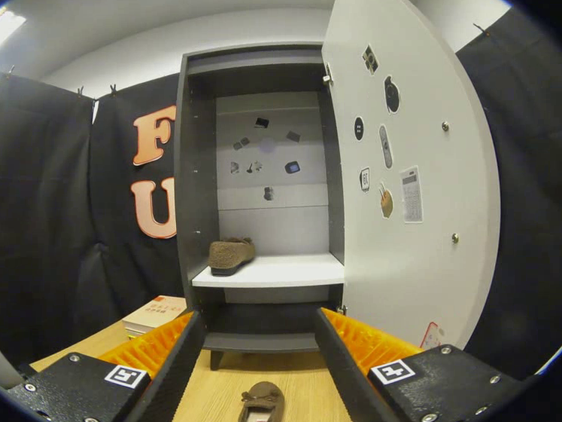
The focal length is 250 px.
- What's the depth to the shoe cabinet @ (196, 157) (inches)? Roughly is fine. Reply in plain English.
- The distance between the lens and the shoe cabinet @ (196, 157) is 22 inches.
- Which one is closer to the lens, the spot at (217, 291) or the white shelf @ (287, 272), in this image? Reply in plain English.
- Between the white shelf @ (287, 272) and the spot at (217, 291), the nearer to the camera turns out to be the white shelf @ (287, 272).
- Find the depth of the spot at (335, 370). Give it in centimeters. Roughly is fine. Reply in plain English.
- The camera is separated from the spot at (335, 370) by 10 centimeters.
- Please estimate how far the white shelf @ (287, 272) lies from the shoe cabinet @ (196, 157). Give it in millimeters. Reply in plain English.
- The white shelf @ (287, 272) and the shoe cabinet @ (196, 157) are 374 millimeters apart.
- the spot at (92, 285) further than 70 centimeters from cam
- Yes.
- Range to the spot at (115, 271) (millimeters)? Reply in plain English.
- The distance from the camera to the spot at (115, 271) is 937 millimeters.
